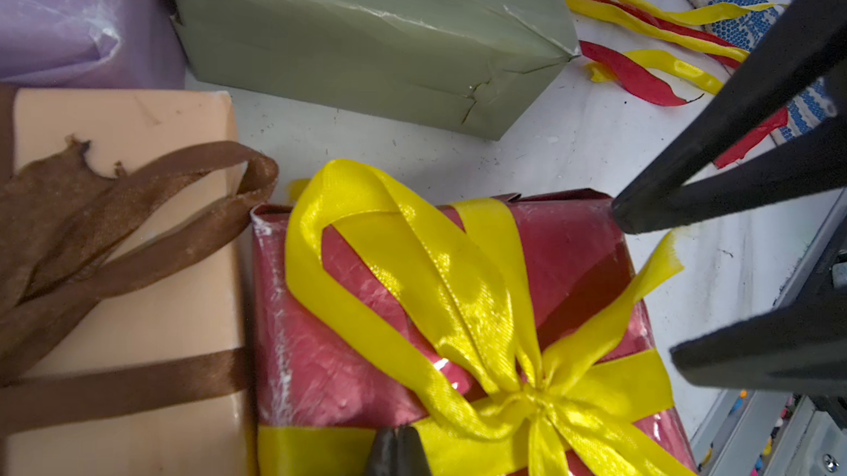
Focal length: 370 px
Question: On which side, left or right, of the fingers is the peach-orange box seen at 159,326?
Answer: Hmm, left.

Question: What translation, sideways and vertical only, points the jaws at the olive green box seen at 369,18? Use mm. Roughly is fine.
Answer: Shift it 13 millimeters to the left and 95 millimeters up.

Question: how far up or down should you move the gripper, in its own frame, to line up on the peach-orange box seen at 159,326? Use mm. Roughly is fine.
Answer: The peach-orange box seen at 159,326 is 25 millimeters up.

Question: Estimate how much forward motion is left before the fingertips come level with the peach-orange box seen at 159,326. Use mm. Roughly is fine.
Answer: 15 millimeters along the approach axis.

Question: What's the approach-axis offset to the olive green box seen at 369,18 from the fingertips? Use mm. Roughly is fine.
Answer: Approx. 106 millimeters.

